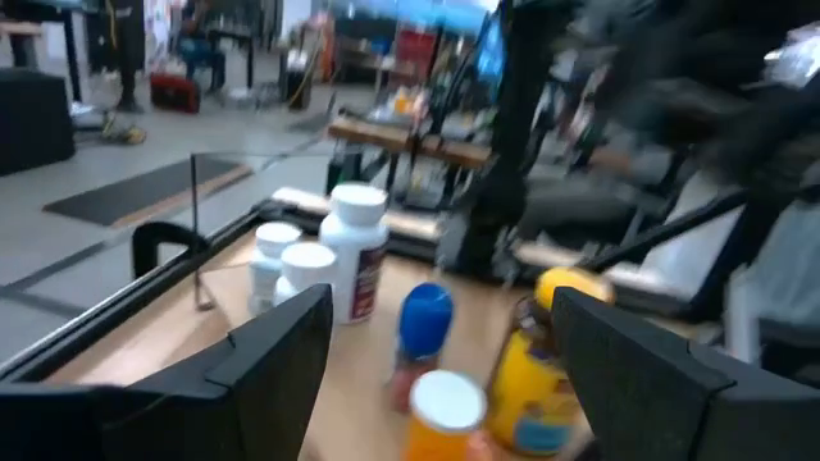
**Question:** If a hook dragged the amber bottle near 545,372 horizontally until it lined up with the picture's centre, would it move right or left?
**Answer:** Left

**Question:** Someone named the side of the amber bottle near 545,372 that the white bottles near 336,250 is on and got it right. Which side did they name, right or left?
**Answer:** Left

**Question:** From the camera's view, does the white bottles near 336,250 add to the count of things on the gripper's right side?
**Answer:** No

